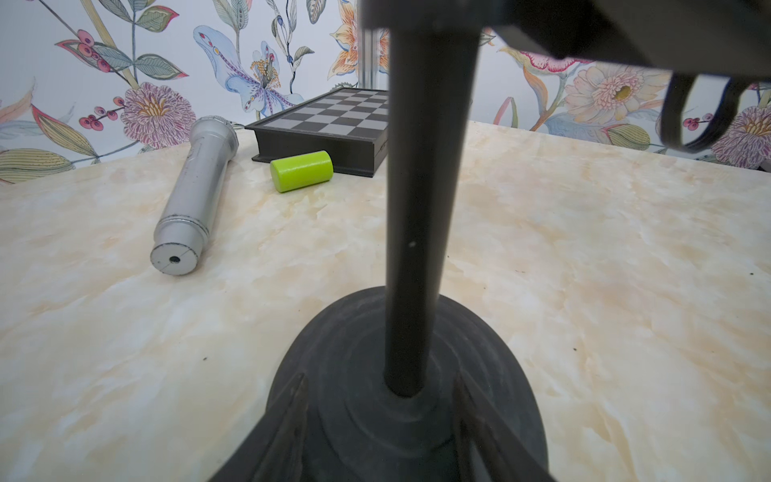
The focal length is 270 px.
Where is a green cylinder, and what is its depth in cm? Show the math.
Position in the image: (302, 170)
Edges: (272, 178), (332, 163)
Apparent span = sqrt((332 - 272)^2 + (178 - 163)^2) = 62 px
Physical span ≈ 6.0 cm
Distance = focal length * physical span / apparent span = 270 * 6.0 / 62 = 26.1 cm
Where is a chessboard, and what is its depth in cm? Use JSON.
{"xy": [334, 120], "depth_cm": 35.5}
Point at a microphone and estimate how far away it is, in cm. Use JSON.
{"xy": [195, 179], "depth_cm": 22.3}
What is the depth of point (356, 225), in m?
0.234
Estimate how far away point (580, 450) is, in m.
0.110
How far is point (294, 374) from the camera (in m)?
0.098
